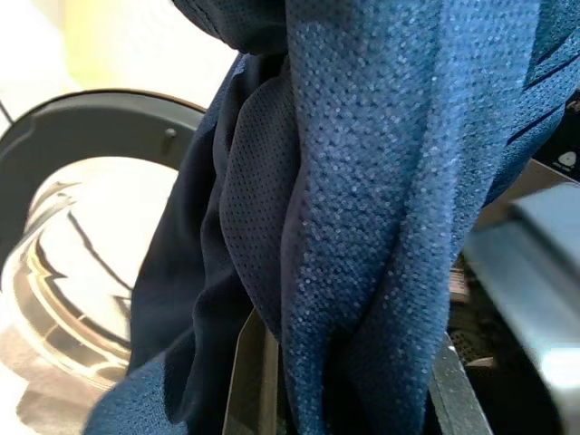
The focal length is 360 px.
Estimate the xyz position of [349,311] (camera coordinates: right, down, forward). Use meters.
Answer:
(0.011, 0.017, 0.066)

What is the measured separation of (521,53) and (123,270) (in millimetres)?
391

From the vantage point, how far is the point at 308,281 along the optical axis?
64 millimetres

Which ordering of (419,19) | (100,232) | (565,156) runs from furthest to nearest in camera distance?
(100,232) > (565,156) > (419,19)

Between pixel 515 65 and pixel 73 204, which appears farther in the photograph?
pixel 73 204

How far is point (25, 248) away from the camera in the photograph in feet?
1.160

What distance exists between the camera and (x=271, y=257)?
0.074 metres

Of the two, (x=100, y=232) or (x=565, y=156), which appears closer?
(x=565, y=156)

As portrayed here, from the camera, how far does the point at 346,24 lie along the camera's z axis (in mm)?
56

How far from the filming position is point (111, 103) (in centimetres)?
31.5

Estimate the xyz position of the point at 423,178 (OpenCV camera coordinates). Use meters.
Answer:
(0.023, -0.007, 0.061)

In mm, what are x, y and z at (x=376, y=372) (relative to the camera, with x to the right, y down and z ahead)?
(16, 29, 67)

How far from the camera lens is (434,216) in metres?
0.061

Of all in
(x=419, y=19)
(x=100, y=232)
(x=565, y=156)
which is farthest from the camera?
(x=100, y=232)

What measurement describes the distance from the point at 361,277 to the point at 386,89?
3.3 centimetres

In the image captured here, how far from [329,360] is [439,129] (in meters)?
0.048

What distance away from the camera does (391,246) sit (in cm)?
6.4

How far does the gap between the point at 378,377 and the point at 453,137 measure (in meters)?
0.046

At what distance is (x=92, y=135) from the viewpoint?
1.069 feet

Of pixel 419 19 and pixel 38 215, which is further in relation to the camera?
pixel 38 215

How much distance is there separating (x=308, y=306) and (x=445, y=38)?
51 mm

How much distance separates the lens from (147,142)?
0.322m

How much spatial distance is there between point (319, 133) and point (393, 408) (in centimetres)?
5.3
